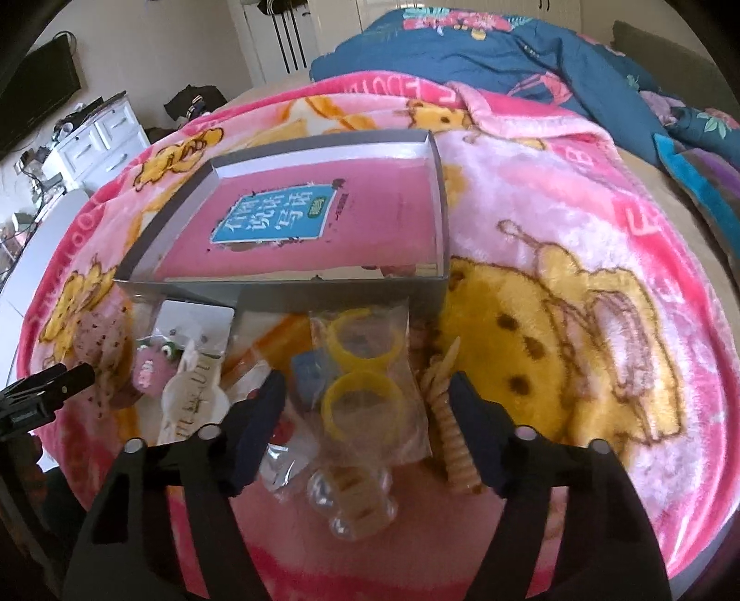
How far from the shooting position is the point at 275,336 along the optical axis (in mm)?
183

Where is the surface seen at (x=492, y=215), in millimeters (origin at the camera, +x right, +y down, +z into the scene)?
(107, -77, 221)

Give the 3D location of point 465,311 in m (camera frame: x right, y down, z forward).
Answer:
(0.063, 0.005, 0.176)

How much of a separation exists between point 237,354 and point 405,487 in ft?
0.441

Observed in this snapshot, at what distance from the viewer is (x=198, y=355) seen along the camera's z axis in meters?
0.142

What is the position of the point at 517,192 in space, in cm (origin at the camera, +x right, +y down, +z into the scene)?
(14.6, -10.9, 23.3)

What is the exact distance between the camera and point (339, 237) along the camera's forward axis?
22.9cm

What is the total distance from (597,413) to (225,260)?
305 mm

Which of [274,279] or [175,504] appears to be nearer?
[175,504]

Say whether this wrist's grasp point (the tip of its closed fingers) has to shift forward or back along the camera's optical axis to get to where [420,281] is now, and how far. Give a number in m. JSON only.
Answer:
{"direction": "forward", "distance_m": 0.019}

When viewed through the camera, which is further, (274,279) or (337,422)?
(274,279)

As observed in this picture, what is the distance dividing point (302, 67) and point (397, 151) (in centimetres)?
326.1

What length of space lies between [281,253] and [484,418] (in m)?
0.201

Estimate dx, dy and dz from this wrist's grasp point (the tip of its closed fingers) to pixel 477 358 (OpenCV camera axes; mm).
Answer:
(63, -5, 25)

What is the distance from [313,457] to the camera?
0.119 meters

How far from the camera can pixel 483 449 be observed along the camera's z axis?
0.241ft

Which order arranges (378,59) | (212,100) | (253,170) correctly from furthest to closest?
(212,100) → (378,59) → (253,170)

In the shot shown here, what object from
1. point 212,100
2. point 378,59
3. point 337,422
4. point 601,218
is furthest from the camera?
point 212,100

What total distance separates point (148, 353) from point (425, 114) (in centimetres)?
43.8

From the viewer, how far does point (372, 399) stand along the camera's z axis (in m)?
0.116

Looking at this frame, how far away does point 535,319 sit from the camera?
0.527 ft

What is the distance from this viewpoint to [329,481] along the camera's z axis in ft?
0.321

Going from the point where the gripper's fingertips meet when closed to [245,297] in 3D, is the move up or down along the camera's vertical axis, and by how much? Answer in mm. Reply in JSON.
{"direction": "up", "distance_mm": 41}

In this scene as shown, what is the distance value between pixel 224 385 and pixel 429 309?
0.452 ft

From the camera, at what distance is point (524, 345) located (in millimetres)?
152

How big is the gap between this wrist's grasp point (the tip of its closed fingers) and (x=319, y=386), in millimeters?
26

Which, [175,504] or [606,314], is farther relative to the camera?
[606,314]
